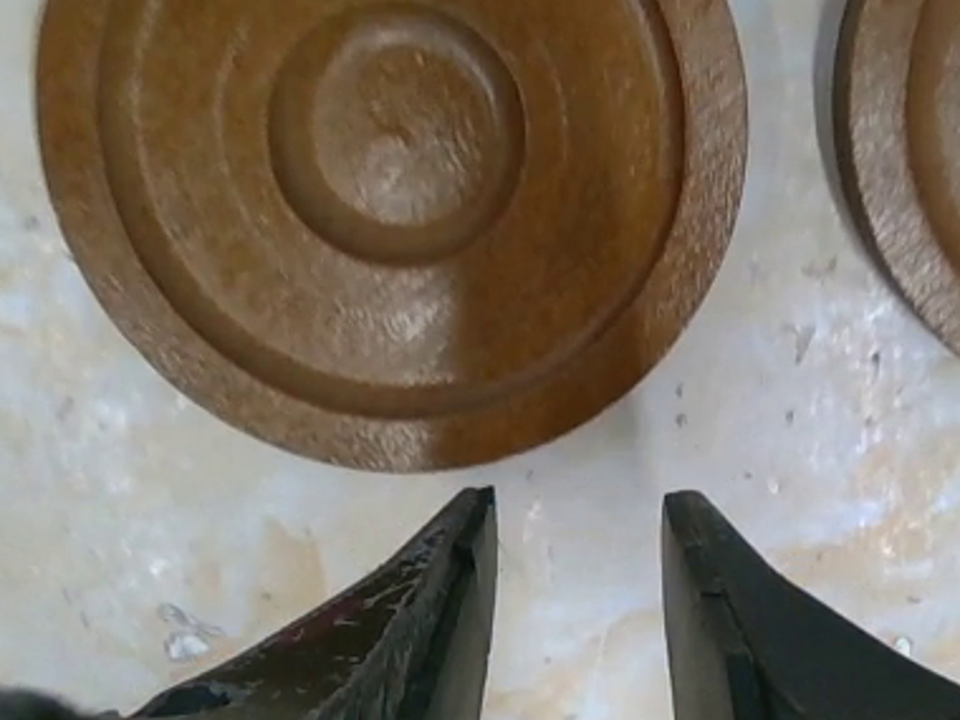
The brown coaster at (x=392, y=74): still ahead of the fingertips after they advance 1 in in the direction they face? Yes
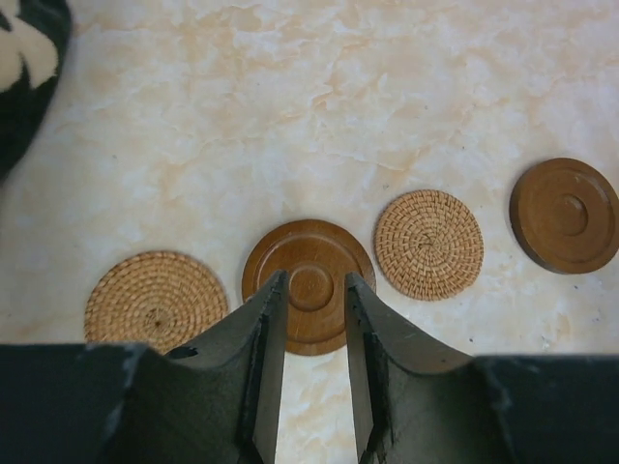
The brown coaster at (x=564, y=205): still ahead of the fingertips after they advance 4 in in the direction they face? Yes
